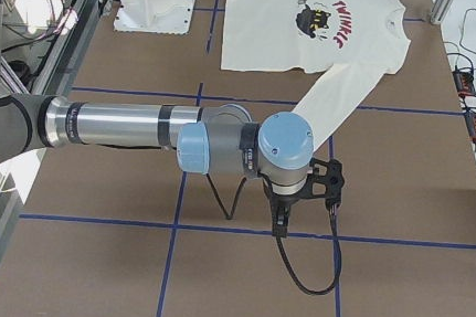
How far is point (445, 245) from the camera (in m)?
0.993
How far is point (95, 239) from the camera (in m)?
1.002
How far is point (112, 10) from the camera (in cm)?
145.7
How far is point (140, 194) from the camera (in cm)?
106.6
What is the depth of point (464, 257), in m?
0.976
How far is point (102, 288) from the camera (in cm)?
93.7
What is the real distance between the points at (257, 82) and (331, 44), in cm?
30.0
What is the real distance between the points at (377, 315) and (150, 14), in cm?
110.9
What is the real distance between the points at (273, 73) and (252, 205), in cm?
45.2
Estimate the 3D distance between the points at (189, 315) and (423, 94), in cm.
91.0
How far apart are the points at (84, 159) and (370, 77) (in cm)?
88.6
